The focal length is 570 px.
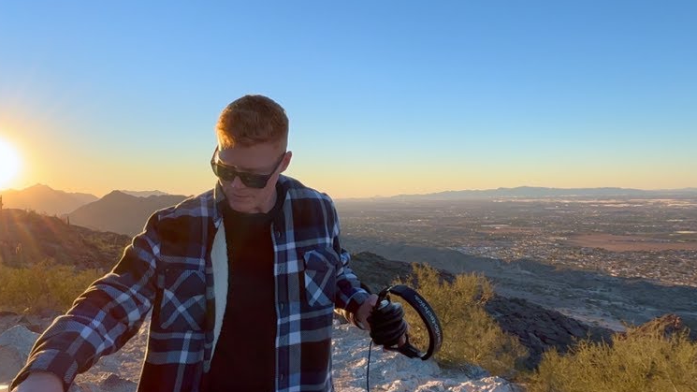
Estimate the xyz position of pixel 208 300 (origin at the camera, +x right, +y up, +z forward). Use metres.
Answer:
(-0.65, -0.48, 2.59)

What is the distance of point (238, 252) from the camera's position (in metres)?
2.75

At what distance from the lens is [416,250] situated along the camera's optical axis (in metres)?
61.6

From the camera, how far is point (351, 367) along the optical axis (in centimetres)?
912

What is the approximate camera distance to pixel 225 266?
100.0 inches

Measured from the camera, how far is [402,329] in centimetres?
237

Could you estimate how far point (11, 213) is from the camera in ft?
118

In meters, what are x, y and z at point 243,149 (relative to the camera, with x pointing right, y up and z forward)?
(-0.44, 0.19, 2.35)

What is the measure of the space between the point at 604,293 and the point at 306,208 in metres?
51.1

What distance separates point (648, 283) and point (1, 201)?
50.8 m

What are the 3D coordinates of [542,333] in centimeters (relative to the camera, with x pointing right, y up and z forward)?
(839, -605, 2653)

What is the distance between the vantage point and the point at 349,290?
2844 mm

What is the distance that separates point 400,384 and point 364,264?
895 inches

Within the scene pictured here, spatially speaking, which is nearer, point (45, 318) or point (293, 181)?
point (293, 181)

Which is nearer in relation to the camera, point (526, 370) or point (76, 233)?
point (526, 370)

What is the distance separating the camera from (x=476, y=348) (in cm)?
1098

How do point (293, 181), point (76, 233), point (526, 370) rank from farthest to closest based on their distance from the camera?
1. point (76, 233)
2. point (526, 370)
3. point (293, 181)

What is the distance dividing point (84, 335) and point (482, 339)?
10.2 meters

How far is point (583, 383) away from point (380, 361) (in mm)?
3235

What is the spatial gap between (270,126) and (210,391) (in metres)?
1.19

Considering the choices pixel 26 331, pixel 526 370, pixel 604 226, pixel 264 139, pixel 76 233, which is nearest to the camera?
pixel 264 139

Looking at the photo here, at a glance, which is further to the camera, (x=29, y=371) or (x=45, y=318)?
(x=45, y=318)

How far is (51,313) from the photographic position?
11.1 meters
